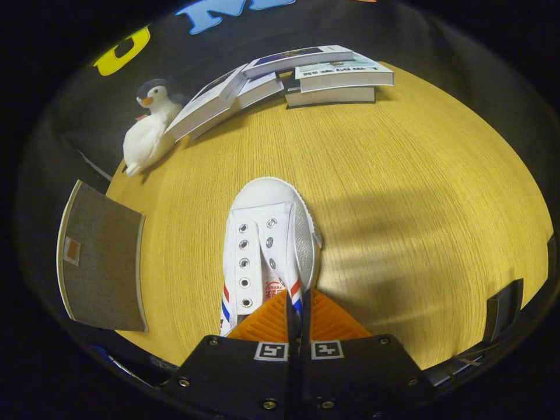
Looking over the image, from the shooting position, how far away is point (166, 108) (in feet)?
1.24

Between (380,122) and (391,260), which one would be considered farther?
(380,122)

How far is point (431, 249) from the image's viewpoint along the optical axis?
0.440ft

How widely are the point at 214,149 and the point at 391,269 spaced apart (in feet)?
1.11

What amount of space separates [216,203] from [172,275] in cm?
14.0

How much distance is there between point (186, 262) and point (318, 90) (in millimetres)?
360

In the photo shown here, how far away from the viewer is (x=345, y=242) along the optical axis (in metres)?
0.17

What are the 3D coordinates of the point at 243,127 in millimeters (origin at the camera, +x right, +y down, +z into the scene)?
(-70, -174, 319)

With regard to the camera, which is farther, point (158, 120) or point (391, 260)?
point (158, 120)

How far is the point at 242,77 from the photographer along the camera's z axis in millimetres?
332

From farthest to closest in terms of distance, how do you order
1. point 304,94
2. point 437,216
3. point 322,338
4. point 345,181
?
point 304,94 → point 345,181 → point 437,216 → point 322,338

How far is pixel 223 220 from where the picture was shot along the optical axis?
241 mm

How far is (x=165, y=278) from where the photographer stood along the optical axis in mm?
237

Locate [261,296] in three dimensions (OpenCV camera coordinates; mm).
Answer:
(-15, 73, 129)

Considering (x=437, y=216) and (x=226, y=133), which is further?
(x=226, y=133)

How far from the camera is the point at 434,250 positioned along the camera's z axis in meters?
0.13

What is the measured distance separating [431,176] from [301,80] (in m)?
0.25

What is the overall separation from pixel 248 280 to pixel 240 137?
0.27m

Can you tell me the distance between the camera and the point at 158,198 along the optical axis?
1.085 feet

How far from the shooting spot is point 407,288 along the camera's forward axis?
0.420 feet

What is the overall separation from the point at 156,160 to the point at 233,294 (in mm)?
418

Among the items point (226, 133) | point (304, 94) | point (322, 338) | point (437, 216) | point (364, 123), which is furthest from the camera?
point (226, 133)

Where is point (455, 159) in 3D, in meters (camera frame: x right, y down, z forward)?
(0.220, -0.079, 0.158)
